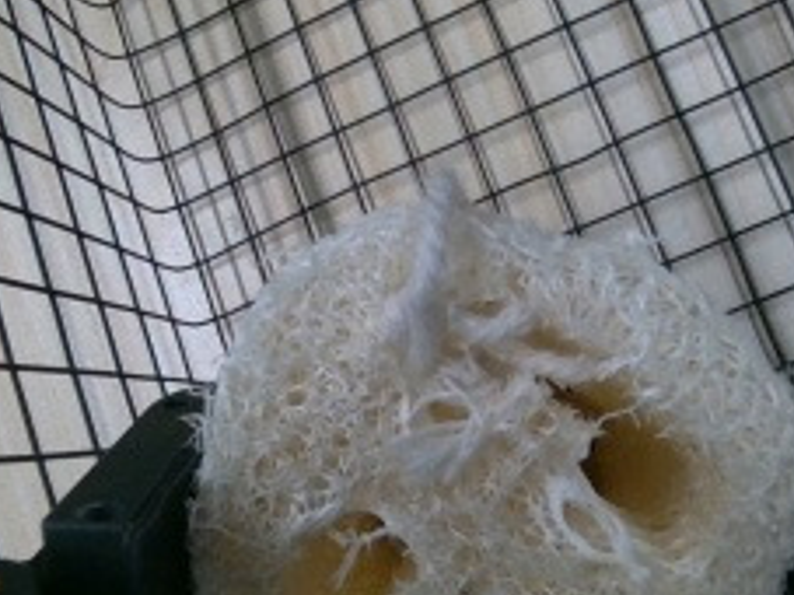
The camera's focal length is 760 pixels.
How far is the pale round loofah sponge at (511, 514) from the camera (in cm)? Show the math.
Physical size ≈ 5.1 cm
Opposite edges: (205, 429), (781, 589)
Apparent size = √((781 − 205)² + (589 − 429)²) = 598 px
Depth = focal length × physical size ÷ apparent size = 760 × 5.1 ÷ 598 = 6.5 cm
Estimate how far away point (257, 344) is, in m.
0.062
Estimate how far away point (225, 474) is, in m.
0.064
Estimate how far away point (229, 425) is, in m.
0.063
